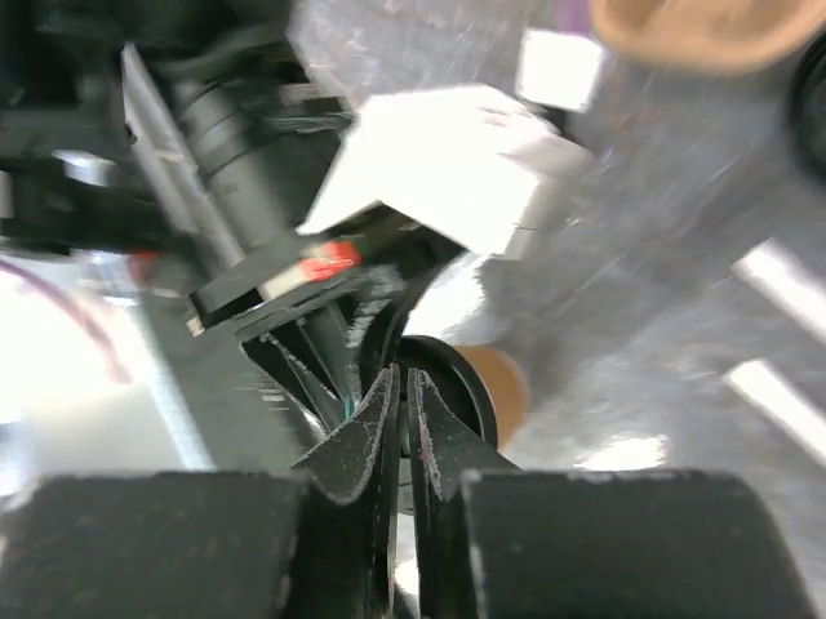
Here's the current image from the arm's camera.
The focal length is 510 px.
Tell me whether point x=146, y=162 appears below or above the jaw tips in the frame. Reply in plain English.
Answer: In the frame, point x=146, y=162 is above the jaw tips.
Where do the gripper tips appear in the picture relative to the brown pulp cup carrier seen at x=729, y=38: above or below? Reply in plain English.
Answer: In the picture, the gripper tips are below the brown pulp cup carrier seen at x=729, y=38.
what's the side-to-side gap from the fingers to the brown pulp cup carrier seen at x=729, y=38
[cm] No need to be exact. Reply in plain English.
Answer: With respect to the gripper tips, the lateral displacement of the brown pulp cup carrier seen at x=729, y=38 is 15 centimeters right.
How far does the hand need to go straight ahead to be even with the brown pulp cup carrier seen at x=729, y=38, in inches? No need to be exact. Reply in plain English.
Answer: Looking down the gripper's axis, the fingertips are behind the brown pulp cup carrier seen at x=729, y=38 by 6 inches.
